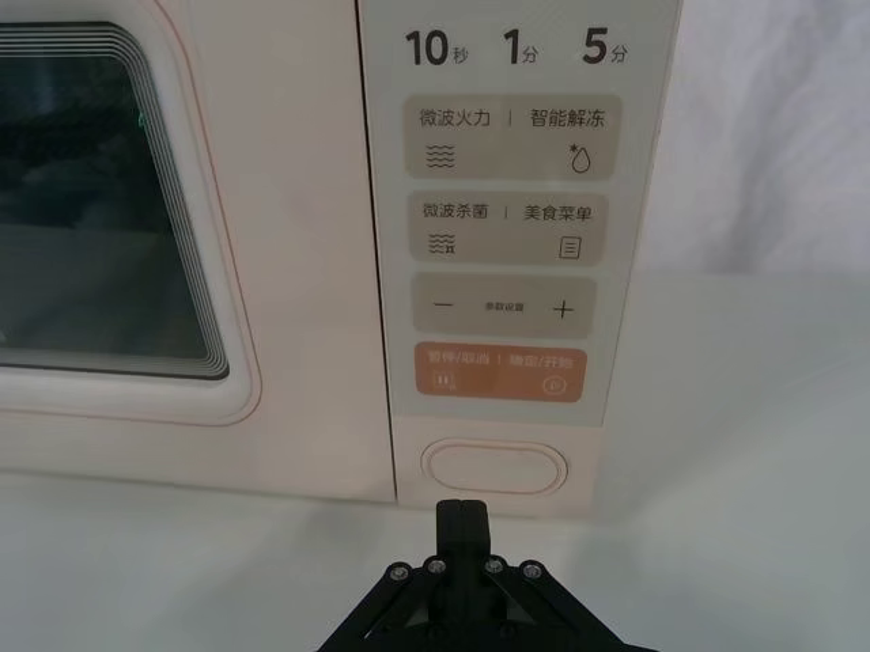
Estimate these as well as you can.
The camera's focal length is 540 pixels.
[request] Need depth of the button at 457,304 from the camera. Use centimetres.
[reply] 17.4
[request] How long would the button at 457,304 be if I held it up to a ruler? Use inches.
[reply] 2.3
